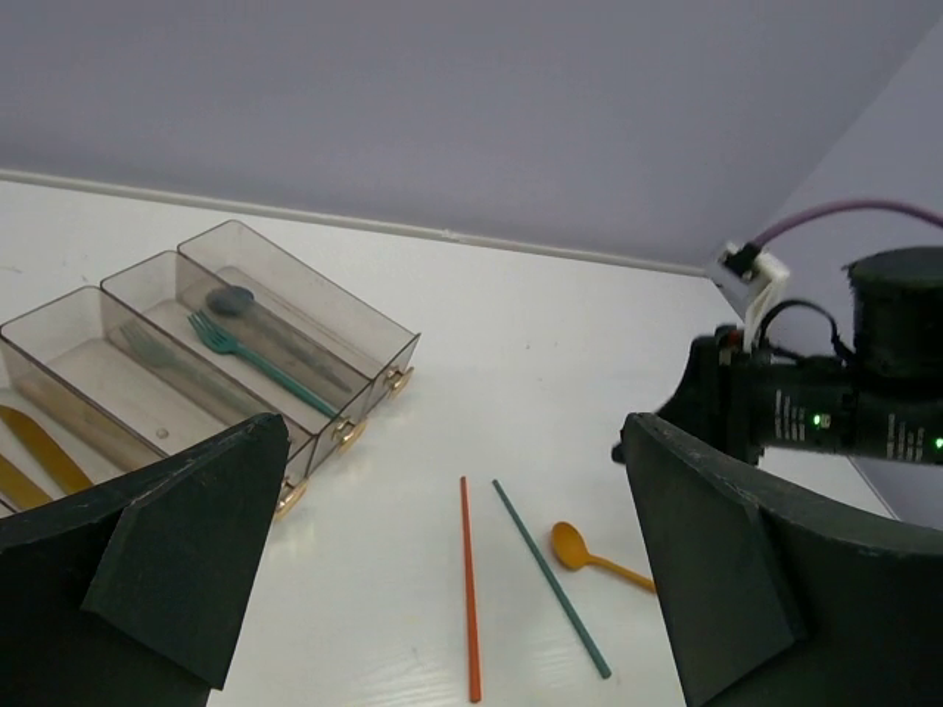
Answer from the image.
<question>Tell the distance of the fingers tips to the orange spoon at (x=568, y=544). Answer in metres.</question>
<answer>0.406 metres</answer>
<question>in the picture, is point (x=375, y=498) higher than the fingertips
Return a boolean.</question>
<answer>false</answer>
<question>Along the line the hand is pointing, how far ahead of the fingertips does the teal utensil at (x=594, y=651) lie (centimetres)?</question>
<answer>2.7 centimetres</answer>
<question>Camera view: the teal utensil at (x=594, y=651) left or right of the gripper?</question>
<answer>right</answer>
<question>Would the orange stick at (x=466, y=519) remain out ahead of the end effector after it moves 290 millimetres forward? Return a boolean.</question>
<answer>false</answer>
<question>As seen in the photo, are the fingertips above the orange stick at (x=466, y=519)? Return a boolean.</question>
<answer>true</answer>
